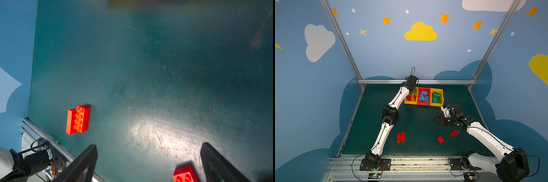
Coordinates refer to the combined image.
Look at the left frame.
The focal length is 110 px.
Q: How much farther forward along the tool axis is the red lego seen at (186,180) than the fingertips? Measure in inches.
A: 1.3in.
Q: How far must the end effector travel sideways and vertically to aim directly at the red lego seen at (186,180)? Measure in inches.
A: Right by 2.7in, down by 4.5in.
